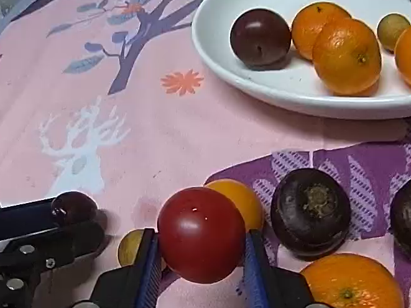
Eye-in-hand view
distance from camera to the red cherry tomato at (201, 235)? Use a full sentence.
The camera sees the red cherry tomato at (201, 235) at a depth of 12.3cm.
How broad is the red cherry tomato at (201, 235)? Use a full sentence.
The red cherry tomato at (201, 235) has a width of 2.9cm.
